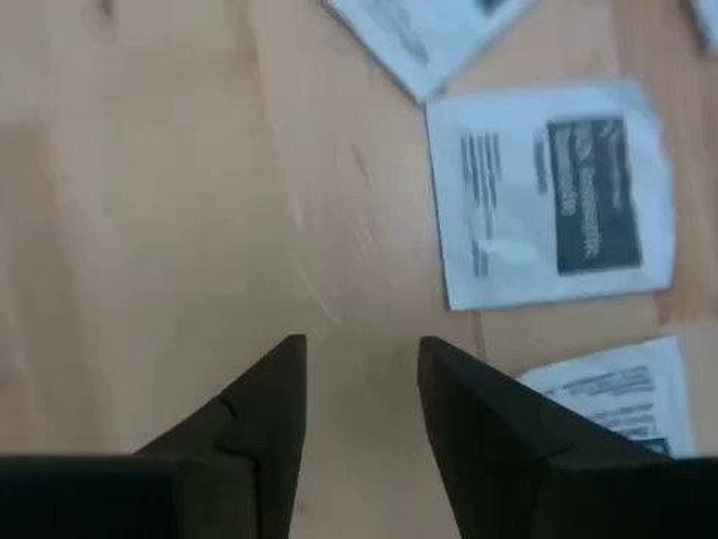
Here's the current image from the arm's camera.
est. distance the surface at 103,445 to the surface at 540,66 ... 13.6 cm
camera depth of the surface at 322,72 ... 11.3 cm
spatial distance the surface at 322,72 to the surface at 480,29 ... 3.9 cm
